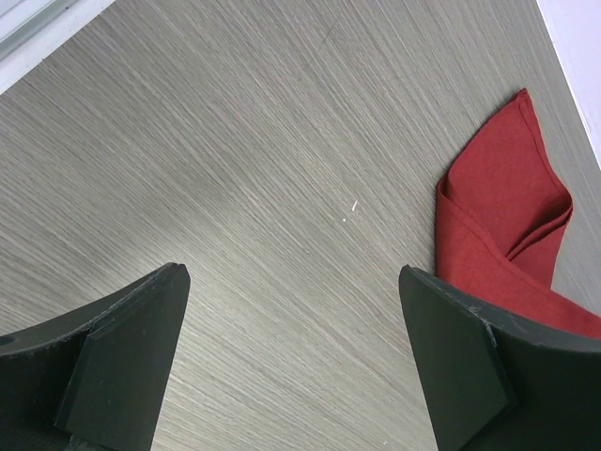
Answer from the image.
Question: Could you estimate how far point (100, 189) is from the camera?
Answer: Approximately 250 mm.

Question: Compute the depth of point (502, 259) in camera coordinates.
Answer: Approximately 468 mm.

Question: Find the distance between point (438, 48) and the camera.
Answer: Approximately 383 mm.

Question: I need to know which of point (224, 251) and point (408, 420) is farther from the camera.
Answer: Point (408, 420).

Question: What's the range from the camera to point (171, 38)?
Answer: Approximately 260 mm.

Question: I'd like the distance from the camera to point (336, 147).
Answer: Approximately 337 mm.

